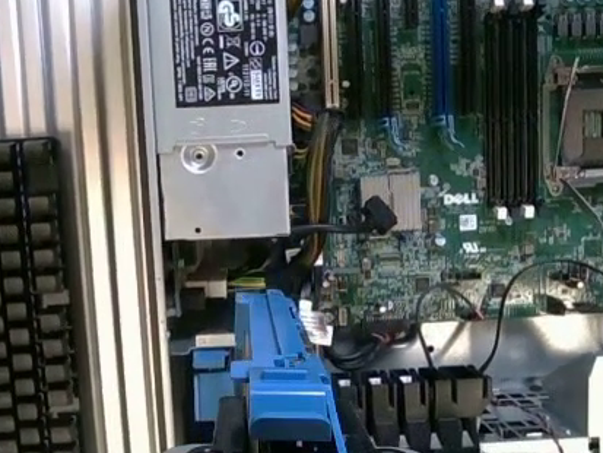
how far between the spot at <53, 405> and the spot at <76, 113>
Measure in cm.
It's about 22.3 cm.
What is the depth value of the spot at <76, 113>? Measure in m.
Approximately 0.433 m.
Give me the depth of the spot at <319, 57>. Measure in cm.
It's about 43.0 cm away.
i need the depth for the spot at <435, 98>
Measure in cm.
I'd estimate 43.5 cm.
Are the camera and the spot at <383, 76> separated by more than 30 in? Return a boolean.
false
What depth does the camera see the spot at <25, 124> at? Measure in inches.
Somewhere near 16.9 in.
